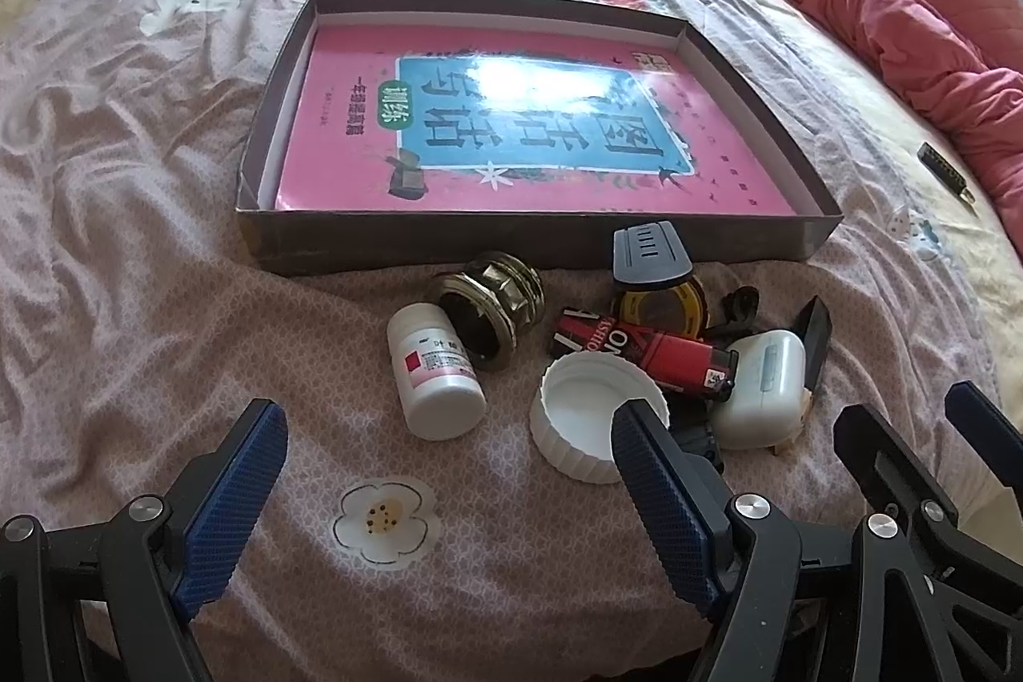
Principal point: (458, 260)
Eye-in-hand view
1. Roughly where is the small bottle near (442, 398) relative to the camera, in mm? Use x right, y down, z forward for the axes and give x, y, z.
(-4, 39, 153)
